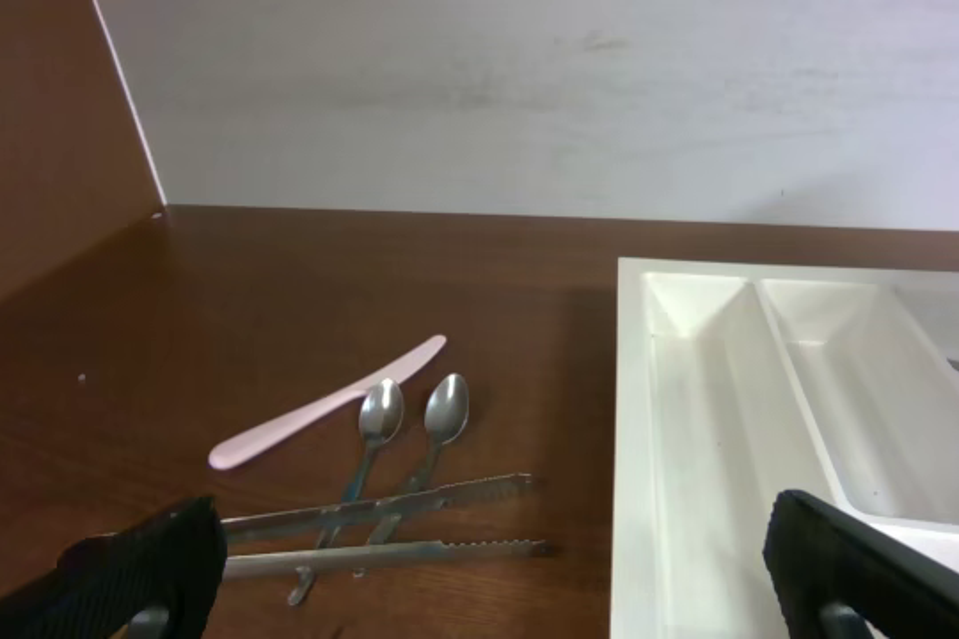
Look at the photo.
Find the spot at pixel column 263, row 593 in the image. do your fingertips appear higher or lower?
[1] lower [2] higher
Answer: 2
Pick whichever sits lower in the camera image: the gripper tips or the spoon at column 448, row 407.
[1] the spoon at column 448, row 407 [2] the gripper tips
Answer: 2
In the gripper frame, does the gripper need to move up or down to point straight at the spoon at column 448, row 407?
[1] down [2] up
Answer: 1
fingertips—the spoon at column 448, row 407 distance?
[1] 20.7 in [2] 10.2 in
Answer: 2
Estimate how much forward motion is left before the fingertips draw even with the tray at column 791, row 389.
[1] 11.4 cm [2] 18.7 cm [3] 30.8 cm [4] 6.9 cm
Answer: 2
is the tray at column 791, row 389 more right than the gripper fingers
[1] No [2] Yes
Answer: 2
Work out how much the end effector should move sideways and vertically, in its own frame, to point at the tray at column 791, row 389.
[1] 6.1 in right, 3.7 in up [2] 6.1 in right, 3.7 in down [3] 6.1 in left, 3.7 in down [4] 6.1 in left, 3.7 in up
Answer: 2
